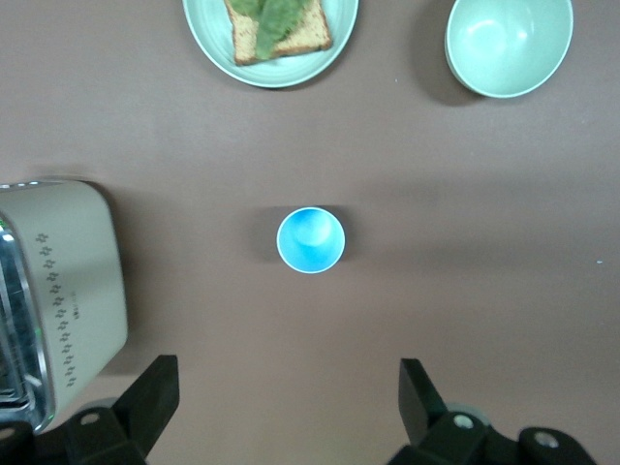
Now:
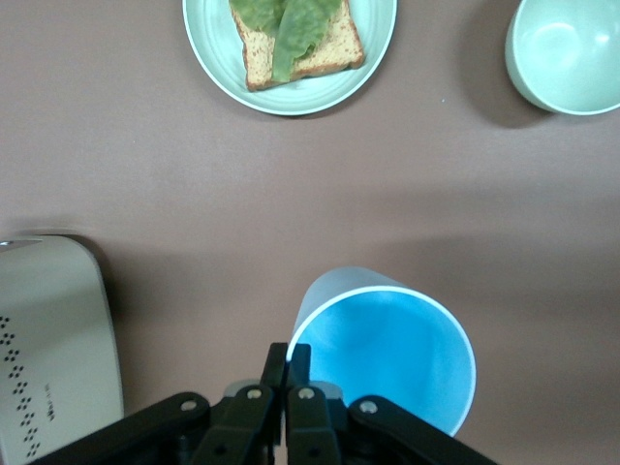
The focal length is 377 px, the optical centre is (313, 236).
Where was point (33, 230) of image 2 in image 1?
[53, 175]
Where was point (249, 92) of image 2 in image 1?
[236, 66]
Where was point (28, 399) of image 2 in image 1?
[61, 299]
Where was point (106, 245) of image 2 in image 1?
[114, 191]
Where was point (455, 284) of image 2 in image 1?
[402, 233]
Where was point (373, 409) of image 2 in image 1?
on the gripper
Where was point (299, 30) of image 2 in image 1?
[278, 17]
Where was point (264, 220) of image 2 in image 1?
[247, 174]
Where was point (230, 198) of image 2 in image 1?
[218, 154]
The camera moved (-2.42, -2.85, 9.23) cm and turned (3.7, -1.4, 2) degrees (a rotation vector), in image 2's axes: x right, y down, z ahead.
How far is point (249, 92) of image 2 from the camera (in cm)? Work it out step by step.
In image 1: (236, 66)
Lens distortion: small
With the camera's turn undone = (236, 66) rotated by (-3.7, 1.4, -2) degrees = (242, 98)
Shift in x = 242 - 249 = -7 px, too small to triangulate
Depth: about 37.4 cm
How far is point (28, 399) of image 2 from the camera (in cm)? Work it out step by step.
In image 1: (61, 299)
Lens distortion: small
With the camera's turn undone = (61, 299) rotated by (-3.7, 1.4, -2) degrees = (74, 332)
Shift in y = 332 - 399 = -67 px
Pixels from centre = 332 - 236 = 96 px
Depth = (focal length * move down - pixels from centre * move ahead) / shift = (377 * (-2.85) - 96 * 9.23) / (-67) = (-1074.45 - 886.08) / (-67) = -1960.53 / (-67) = 29.3 cm
